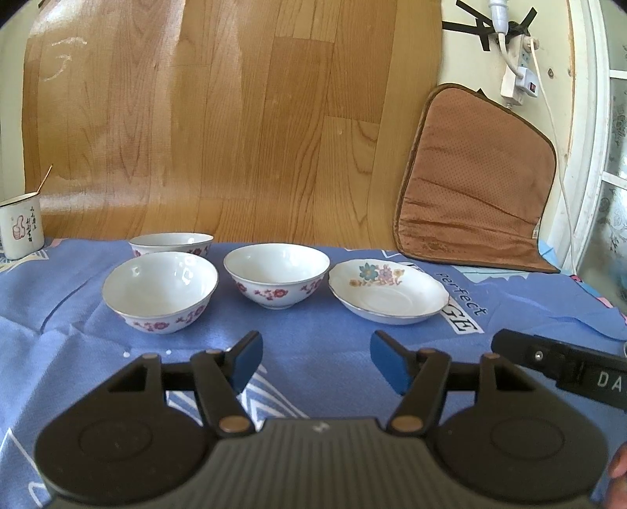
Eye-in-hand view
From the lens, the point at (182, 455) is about 4.6 centimetres away.
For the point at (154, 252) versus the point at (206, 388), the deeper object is the point at (154, 252).
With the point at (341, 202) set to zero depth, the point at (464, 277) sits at -9.7 centimetres.
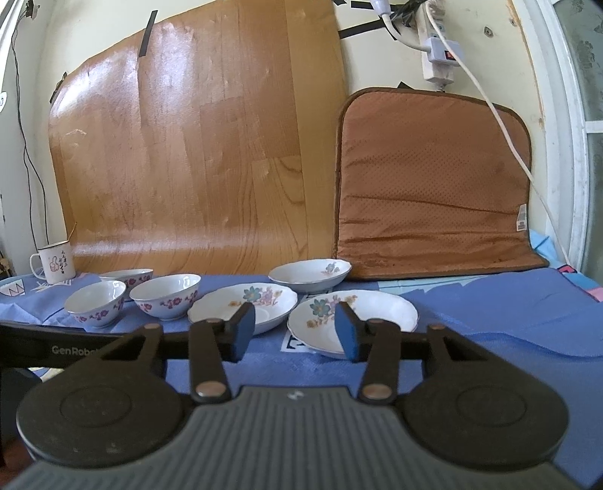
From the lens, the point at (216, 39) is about 41.6 centimetres away.
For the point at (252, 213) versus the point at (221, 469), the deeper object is the point at (252, 213).
